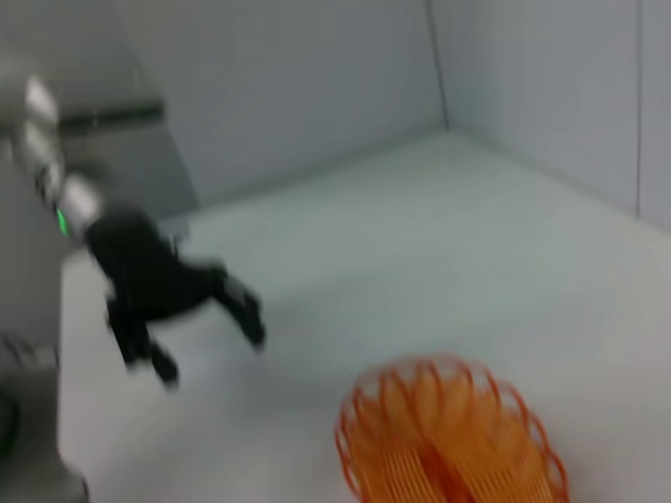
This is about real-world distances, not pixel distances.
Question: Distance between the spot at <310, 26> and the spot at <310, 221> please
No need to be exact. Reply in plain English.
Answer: It's about 281 millimeters.

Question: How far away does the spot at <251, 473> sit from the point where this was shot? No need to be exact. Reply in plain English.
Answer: The camera is 476 millimeters from the spot at <251, 473>.

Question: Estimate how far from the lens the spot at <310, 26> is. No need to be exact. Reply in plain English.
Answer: 885 millimeters or so.

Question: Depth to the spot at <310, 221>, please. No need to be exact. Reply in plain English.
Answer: The depth is 819 millimeters.

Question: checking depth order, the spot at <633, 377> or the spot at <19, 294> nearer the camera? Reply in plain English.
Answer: The closer one is the spot at <633, 377>.

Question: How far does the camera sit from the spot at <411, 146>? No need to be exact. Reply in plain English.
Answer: It's about 957 millimeters away.

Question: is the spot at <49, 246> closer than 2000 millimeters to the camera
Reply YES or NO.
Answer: YES

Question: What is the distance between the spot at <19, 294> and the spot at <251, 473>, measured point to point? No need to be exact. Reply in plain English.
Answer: Roughly 856 millimeters.

